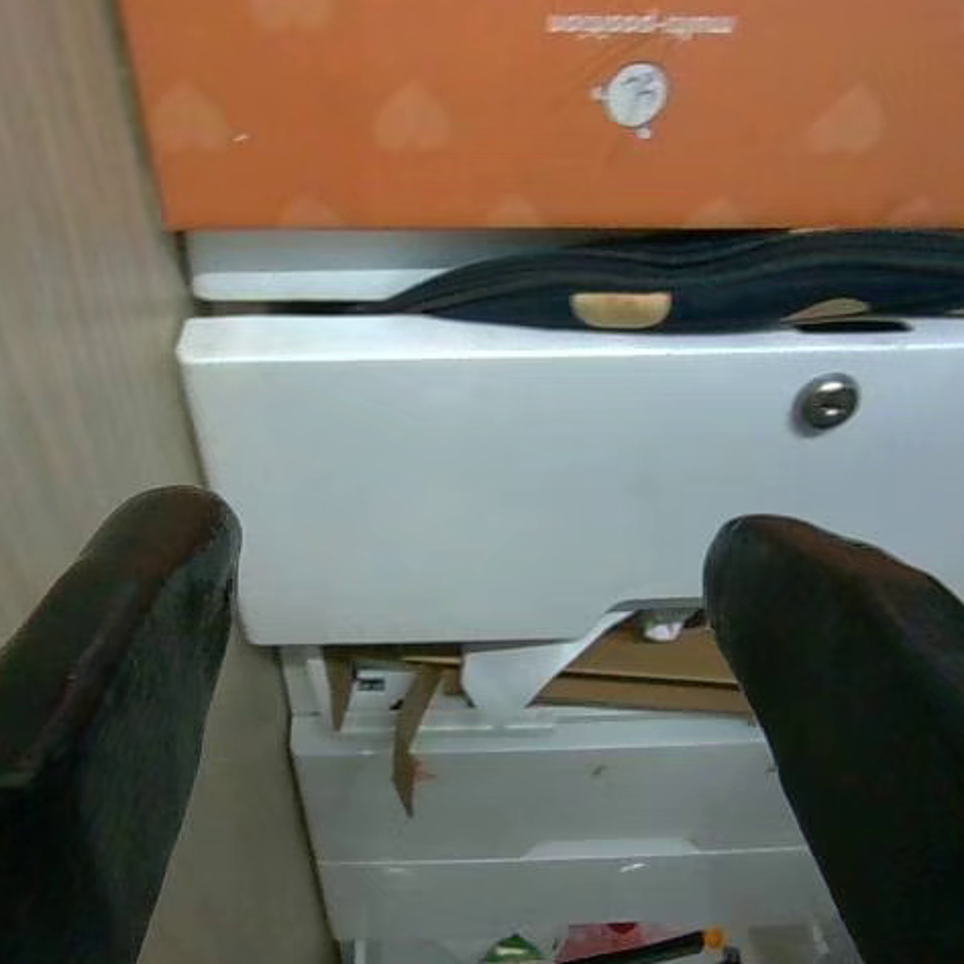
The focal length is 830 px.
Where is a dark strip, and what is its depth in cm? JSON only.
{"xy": [728, 278], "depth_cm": 25.7}
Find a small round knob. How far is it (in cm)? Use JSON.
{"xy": [828, 400], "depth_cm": 28.0}
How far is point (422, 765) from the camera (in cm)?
48.1
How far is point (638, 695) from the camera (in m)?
0.452
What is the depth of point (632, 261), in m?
0.264
